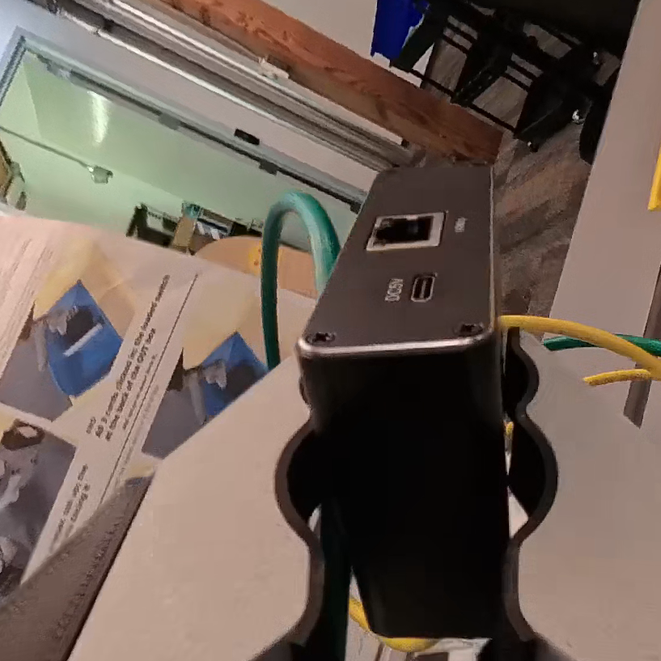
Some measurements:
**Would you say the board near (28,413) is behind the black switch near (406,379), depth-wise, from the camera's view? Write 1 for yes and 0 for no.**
1

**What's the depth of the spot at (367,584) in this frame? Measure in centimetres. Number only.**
10.9

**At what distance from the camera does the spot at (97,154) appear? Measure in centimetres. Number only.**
518.7

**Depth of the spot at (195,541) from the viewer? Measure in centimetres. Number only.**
8.4

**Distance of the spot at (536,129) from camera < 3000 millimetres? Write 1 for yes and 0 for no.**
1

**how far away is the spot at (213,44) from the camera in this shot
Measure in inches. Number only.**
190.1

